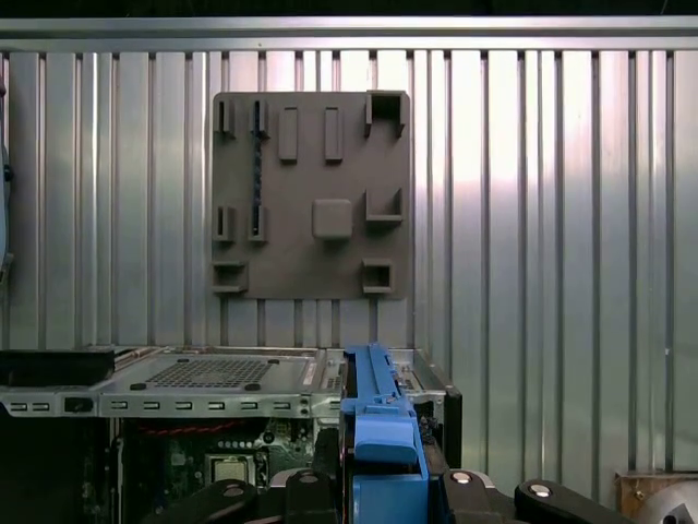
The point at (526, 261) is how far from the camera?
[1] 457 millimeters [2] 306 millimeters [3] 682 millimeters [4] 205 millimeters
1
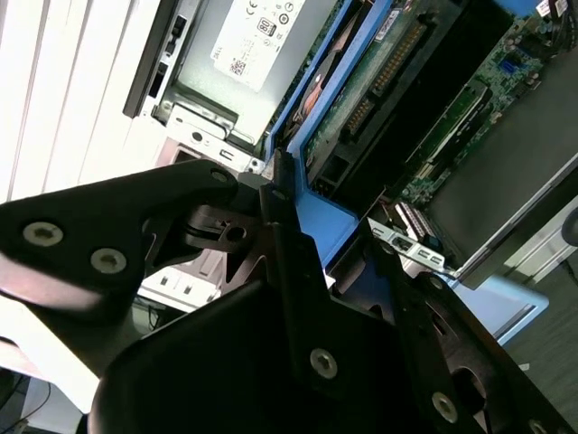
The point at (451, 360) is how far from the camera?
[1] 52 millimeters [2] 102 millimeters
2
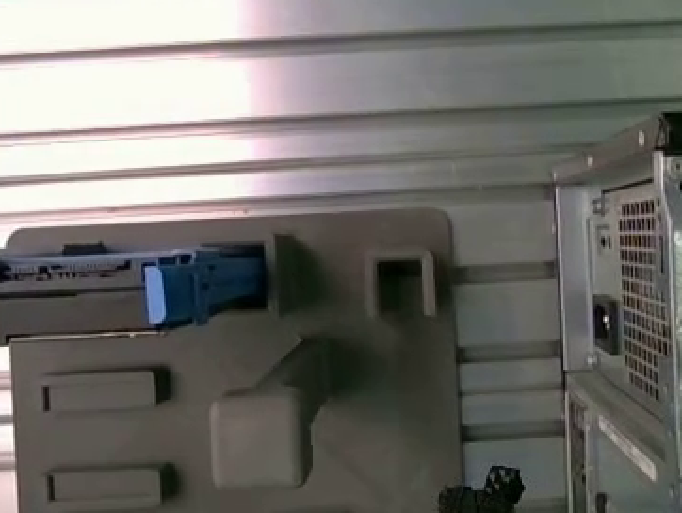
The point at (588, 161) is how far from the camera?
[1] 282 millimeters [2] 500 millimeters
1
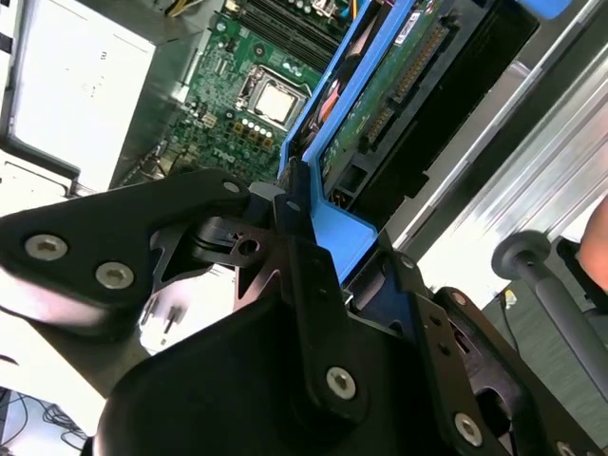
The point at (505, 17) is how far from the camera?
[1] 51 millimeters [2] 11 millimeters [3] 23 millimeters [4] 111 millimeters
4
